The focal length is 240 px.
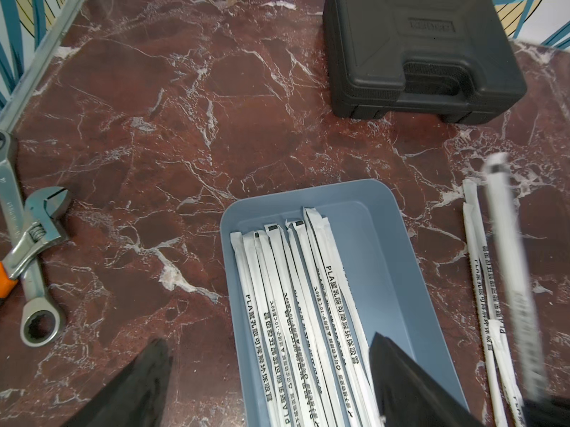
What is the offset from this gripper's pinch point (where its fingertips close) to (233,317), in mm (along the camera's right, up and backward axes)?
(-43, -41, -126)

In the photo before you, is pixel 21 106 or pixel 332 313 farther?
pixel 21 106

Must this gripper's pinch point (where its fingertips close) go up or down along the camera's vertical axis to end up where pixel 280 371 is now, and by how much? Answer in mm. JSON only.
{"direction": "down", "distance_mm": 90}

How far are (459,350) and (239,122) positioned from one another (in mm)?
352

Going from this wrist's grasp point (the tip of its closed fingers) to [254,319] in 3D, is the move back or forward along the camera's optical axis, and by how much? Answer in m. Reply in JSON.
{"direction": "forward", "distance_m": 0.141}

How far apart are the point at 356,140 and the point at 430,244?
151mm

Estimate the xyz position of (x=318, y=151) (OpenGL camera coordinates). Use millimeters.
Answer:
(42, 75, -314)

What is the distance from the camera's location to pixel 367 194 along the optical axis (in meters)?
0.28

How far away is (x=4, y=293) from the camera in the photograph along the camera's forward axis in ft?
0.67

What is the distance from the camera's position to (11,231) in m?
0.22

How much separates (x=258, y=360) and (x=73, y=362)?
0.562 feet

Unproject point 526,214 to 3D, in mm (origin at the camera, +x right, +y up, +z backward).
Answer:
(313, 0, -333)

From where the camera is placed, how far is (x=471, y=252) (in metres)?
0.30

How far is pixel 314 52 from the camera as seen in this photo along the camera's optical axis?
0.36 m

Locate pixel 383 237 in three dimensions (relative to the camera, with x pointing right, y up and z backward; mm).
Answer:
(113, -25, -285)

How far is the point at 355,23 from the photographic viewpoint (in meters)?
0.30

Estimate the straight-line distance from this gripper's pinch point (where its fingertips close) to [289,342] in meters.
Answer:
0.15

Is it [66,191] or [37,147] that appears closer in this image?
[66,191]

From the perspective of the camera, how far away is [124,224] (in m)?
0.25

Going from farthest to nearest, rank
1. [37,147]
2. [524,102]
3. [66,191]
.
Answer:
[524,102]
[37,147]
[66,191]

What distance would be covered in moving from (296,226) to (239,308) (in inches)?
3.94

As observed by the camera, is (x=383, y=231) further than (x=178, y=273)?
Yes

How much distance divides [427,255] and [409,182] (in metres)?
0.09

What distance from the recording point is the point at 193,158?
0.934 ft

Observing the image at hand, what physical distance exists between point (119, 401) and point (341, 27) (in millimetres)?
370

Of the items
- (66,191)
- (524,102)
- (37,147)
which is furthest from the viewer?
(524,102)

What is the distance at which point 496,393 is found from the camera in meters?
0.26
